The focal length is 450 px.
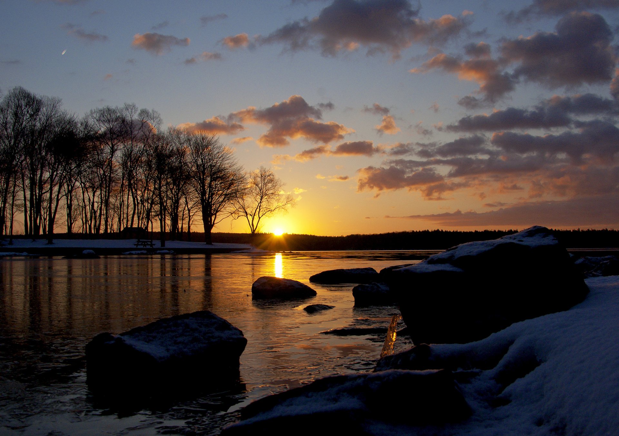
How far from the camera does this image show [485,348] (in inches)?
132

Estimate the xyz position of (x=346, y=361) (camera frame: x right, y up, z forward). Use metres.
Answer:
(0.37, -1.44, 4.57)

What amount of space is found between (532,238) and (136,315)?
5.89 meters

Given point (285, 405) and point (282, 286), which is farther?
point (282, 286)

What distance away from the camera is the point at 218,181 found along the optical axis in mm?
46844

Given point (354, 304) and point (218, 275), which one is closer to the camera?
point (354, 304)

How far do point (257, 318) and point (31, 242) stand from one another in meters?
39.6

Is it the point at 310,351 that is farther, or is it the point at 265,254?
the point at 265,254

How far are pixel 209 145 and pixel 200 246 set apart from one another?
10.7 metres

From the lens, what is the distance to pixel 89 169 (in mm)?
42562

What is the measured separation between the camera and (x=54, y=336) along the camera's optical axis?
5754 mm

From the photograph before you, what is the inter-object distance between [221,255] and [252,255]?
2976 mm

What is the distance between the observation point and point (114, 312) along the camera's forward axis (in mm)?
7602

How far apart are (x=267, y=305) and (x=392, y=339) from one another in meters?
3.59

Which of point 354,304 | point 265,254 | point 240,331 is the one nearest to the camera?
point 240,331

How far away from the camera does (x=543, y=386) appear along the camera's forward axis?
2535 mm

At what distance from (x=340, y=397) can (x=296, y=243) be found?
68028 mm

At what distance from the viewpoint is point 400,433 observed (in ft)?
7.30

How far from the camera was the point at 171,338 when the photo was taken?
4402 mm

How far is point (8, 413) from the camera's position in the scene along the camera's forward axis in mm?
3223

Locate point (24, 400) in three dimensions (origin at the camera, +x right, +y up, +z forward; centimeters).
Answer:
(-222, -141, 352)

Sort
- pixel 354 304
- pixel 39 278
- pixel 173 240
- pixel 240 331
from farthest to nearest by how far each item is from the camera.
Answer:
pixel 173 240 → pixel 39 278 → pixel 354 304 → pixel 240 331

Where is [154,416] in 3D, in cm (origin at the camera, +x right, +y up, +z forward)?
(-112, -144, 327)
